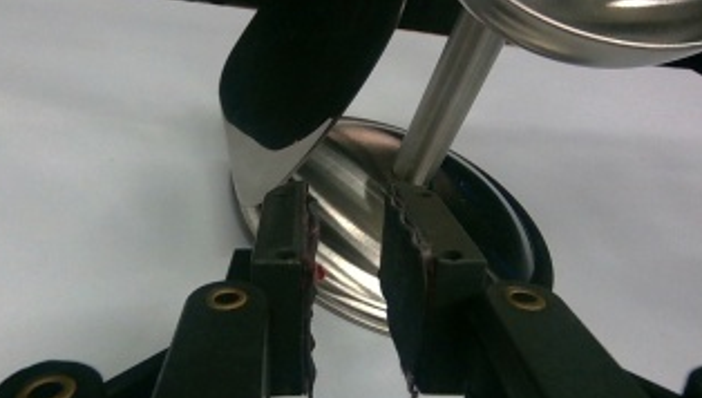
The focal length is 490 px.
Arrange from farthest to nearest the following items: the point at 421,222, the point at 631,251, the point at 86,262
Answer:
the point at 631,251, the point at 86,262, the point at 421,222

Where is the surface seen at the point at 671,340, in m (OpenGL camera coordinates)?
(0.134, -0.060, -0.216)

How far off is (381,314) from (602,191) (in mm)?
201

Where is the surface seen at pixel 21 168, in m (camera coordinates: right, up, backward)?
(-0.126, 0.012, -0.173)

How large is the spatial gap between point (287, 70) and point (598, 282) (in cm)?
17.3

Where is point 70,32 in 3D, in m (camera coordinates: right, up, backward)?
(-0.161, 0.096, -0.264)

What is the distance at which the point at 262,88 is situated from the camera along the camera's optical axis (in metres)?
0.164

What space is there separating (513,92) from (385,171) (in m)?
0.213

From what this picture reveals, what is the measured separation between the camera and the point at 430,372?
0.269 ft

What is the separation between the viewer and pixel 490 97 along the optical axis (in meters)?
0.376

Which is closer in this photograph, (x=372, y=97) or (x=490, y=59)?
(x=490, y=59)

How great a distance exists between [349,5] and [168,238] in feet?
0.327

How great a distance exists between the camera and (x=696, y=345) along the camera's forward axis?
21.8cm

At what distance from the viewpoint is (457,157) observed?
27.1cm

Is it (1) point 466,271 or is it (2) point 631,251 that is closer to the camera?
(1) point 466,271

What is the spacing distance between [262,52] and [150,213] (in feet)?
0.238

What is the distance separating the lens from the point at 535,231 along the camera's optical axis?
0.238 metres

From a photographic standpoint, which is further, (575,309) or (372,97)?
(372,97)

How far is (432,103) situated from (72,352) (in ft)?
0.478

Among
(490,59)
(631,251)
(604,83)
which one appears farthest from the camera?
(604,83)

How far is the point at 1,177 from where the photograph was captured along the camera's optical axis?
166mm

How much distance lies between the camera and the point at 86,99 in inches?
8.63

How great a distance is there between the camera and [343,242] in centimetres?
19.1
